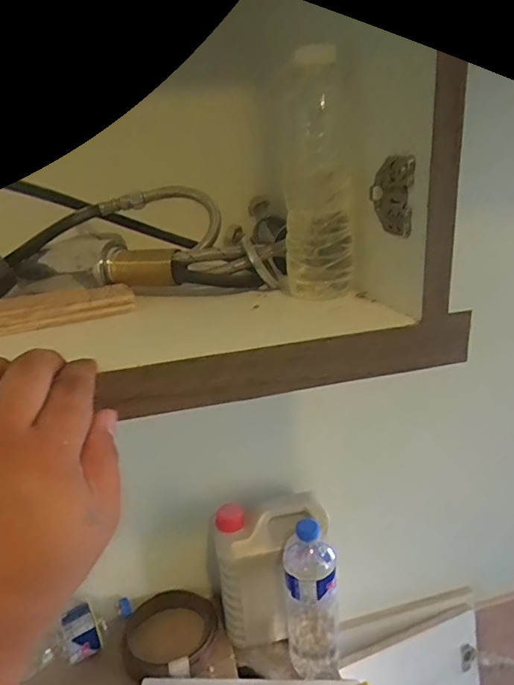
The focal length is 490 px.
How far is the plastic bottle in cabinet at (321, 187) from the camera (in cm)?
39.0
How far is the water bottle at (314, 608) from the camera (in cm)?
72.8
